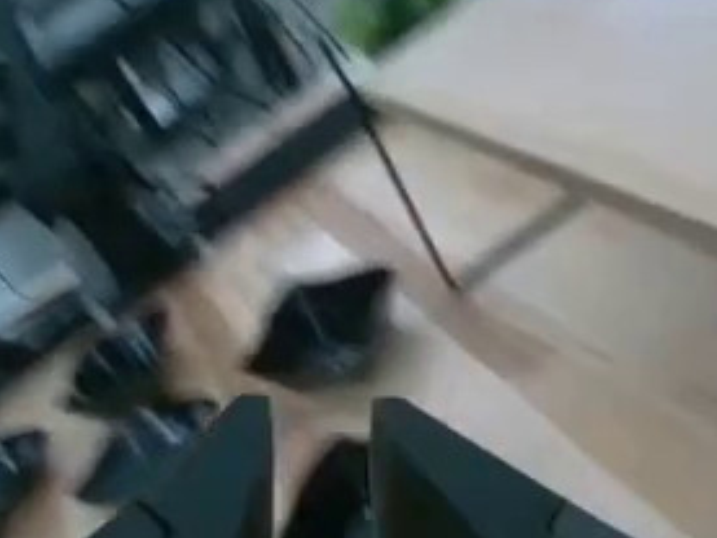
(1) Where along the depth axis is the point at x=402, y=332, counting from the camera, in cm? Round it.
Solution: 51cm
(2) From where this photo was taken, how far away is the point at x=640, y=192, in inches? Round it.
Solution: 10in
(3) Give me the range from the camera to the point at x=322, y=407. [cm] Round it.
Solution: 49cm
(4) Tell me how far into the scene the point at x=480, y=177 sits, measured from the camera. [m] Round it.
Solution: 0.61m
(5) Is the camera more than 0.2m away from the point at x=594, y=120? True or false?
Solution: true
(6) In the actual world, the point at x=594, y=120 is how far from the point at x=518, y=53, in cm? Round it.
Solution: 9cm
